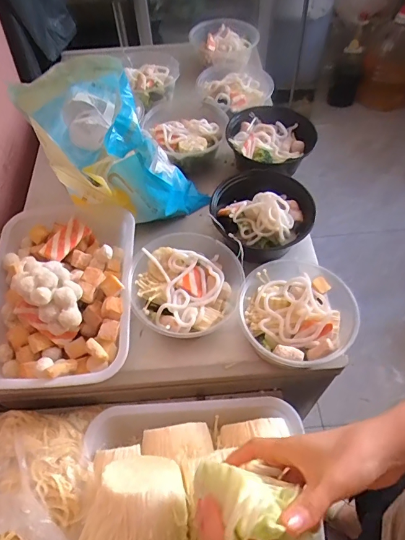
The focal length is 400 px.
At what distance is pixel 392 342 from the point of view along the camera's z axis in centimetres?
158.0

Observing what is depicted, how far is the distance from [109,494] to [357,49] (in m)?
2.75

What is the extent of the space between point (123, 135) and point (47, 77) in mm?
122

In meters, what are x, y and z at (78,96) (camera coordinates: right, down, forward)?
(-0.196, -0.276, 0.627)

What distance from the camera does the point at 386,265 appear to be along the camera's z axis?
180.4 cm

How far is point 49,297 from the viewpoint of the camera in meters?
0.49

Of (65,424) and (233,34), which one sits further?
(233,34)

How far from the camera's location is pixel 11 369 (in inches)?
21.48

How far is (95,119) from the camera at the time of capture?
2.254 ft

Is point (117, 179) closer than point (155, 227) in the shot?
Yes

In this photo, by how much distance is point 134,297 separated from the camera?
574 millimetres

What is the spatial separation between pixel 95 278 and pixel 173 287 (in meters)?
0.11

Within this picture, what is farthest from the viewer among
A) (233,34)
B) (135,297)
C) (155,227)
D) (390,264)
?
(390,264)

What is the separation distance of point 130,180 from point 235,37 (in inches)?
24.37

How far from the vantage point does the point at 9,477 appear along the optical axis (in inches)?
19.65

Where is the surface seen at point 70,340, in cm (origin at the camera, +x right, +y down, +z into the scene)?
(-18.3, 9.7, 55.0)

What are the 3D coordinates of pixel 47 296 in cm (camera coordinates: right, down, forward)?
(-18.9, 3.2, 48.4)

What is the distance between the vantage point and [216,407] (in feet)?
1.86

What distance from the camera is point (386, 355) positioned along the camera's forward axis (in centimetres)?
156.1

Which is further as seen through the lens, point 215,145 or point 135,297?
point 215,145

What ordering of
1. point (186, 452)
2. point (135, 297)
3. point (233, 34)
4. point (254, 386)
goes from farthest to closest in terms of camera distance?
point (233, 34)
point (254, 386)
point (135, 297)
point (186, 452)

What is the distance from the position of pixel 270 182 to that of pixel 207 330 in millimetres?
307
